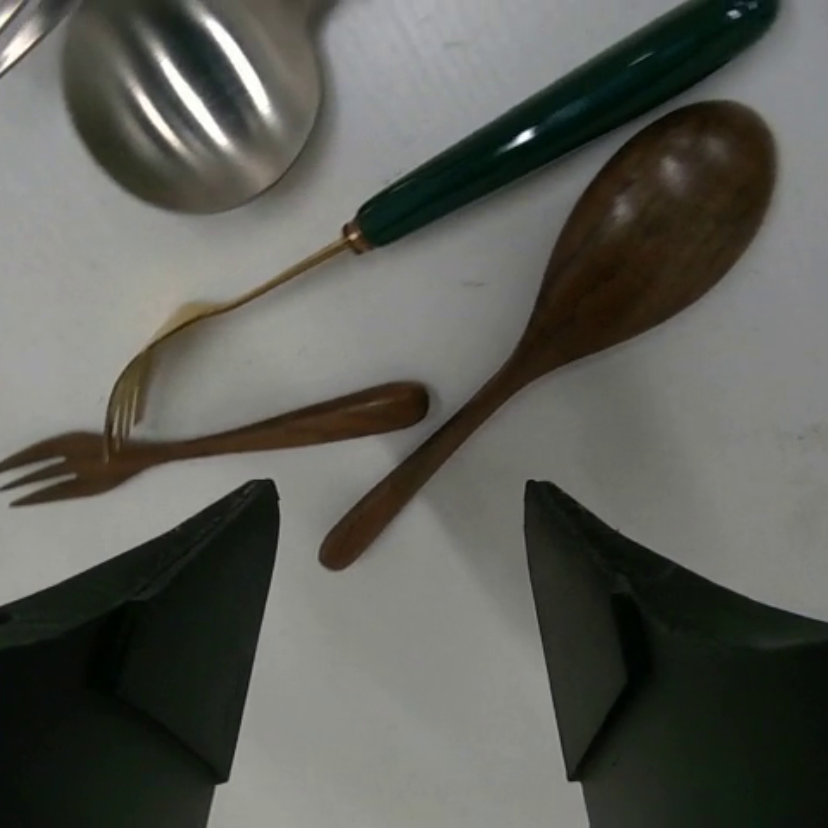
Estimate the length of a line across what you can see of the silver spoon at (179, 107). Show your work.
Actual size ≈ 5.1 cm
Endpoints: (66, 107), (319, 107)
Apparent size = 319 - 66 = 253 px
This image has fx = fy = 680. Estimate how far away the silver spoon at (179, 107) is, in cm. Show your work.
Depth = focal length * actual size / apparent size = 680 * 5.1 / 253 = 13.7 cm
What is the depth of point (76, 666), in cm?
6.4
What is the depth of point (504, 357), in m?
0.163
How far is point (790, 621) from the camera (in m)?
0.076
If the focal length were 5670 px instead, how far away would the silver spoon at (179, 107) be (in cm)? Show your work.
Depth = focal length * actual size / apparent size = 5670 * 5.1 / 253 = 114.3 cm
